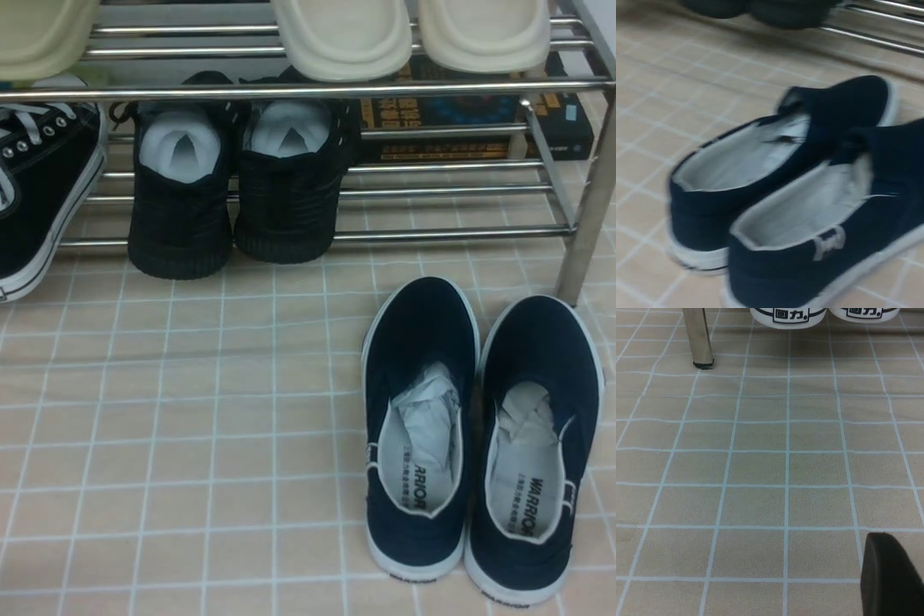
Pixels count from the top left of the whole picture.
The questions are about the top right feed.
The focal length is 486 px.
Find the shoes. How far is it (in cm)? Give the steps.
Pixel: (825, 173)
Opposite edges: (773, 113), (874, 268)
Size in pixels = sqrt((874 - 773)**2 + (268 - 113)**2) = 185 px
Actual size ~ 15.1 cm
Depth = focal length * actual size / size in pixels = 486 * 15.1 / 185 = 39.7 cm
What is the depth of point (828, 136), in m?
0.387
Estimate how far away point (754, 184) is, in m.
0.348
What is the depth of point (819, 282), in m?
0.316
